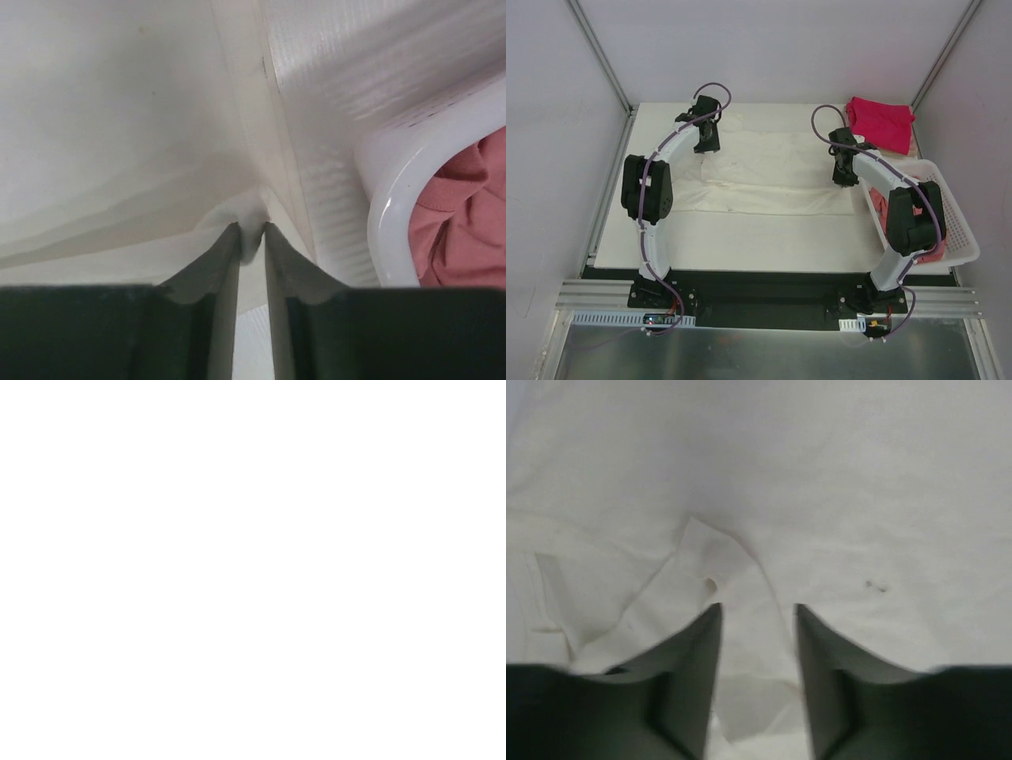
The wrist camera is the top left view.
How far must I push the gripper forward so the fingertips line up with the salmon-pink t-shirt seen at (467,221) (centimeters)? 3.1 centimeters
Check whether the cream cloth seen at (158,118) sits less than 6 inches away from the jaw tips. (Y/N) Y
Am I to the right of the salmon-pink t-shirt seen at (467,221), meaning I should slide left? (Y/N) N
